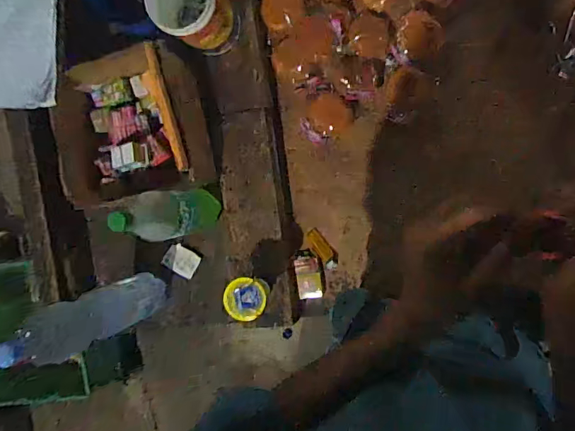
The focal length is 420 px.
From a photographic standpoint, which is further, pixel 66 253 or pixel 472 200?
pixel 66 253

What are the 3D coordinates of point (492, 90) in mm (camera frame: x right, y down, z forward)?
(391, -241, 755)

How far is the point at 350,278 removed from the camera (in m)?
0.837

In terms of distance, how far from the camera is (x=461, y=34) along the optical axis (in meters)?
0.743

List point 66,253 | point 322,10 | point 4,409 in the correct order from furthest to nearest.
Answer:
1. point 66,253
2. point 322,10
3. point 4,409

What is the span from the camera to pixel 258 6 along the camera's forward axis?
81.7cm

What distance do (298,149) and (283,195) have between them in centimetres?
9.4

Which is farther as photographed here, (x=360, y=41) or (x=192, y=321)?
(x=192, y=321)

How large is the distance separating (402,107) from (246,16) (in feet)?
1.112

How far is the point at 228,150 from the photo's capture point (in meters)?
0.841

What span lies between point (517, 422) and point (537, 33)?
2.191 ft

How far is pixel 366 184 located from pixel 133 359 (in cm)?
57.4

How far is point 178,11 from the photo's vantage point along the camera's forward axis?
0.768 meters

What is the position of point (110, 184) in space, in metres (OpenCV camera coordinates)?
(-0.340, -0.062, 0.896)

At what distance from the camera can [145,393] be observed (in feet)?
2.887

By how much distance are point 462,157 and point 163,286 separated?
662 mm

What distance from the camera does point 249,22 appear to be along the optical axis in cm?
81.5

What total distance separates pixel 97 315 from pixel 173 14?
542 mm

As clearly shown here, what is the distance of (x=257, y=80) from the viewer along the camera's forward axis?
813 millimetres

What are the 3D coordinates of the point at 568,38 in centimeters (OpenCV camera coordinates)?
(49.6, -31.6, 68.1)

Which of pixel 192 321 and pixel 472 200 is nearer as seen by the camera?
pixel 472 200

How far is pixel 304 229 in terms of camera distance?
0.845 m

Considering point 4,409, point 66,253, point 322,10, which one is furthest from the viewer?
point 66,253
